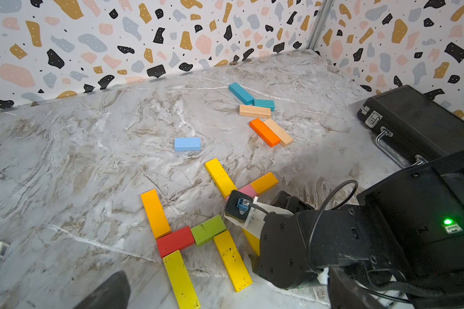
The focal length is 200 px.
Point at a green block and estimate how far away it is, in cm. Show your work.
Position in the image: (211, 228)
Edge pixels: (193, 238), (223, 222)
Size in pixels = √((223 − 193)² + (238 − 222)²) = 34 px
Physical size ≈ 5.9 cm
Distance = focal length × physical size / size in pixels = 200 × 5.9 / 34 = 34.7 cm
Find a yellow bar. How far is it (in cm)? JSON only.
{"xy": [187, 301], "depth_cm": 30.1}
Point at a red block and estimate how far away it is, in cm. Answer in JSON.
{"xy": [178, 240], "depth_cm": 34.7}
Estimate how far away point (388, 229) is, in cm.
17.3
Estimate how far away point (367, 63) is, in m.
0.723
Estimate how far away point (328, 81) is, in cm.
69.9
